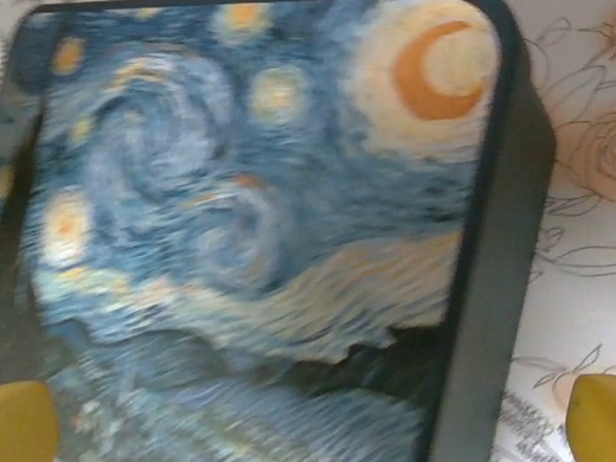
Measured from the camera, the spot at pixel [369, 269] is 10cm away.
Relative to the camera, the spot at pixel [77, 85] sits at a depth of 16cm.
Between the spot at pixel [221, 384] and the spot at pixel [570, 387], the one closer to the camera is the spot at pixel [221, 384].
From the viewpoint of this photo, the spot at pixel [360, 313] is 10cm away.
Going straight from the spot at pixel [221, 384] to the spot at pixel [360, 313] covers 4cm.
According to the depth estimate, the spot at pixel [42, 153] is 16cm from the camera.
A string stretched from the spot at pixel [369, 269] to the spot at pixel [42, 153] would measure 11cm.
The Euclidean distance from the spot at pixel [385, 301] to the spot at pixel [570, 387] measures 8cm.
